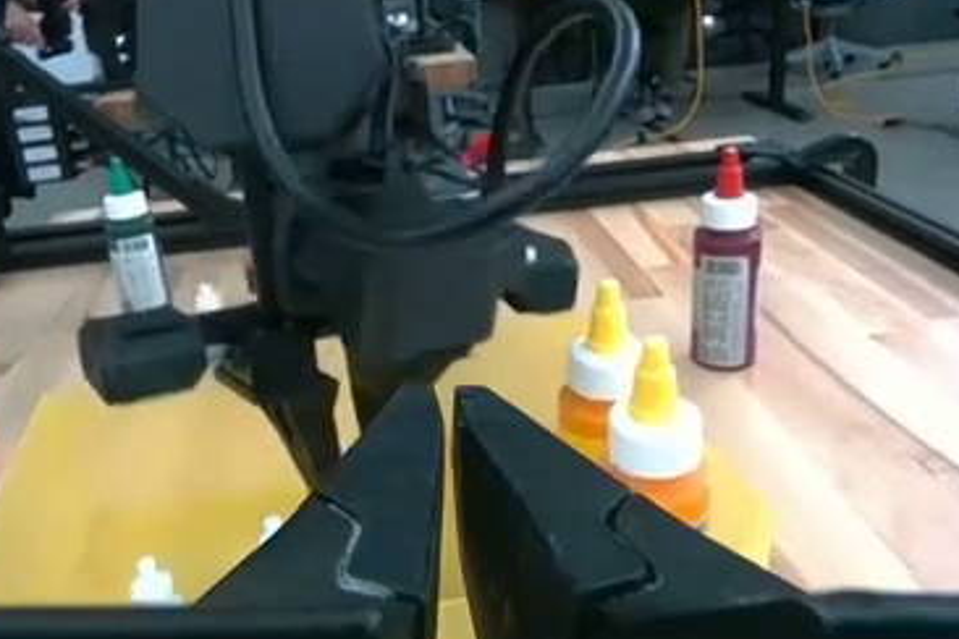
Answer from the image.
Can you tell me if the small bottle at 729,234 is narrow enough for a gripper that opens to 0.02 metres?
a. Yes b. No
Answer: b. No
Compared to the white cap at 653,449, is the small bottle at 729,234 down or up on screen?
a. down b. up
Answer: b. up
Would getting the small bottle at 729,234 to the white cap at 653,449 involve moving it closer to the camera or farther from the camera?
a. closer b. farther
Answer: a. closer
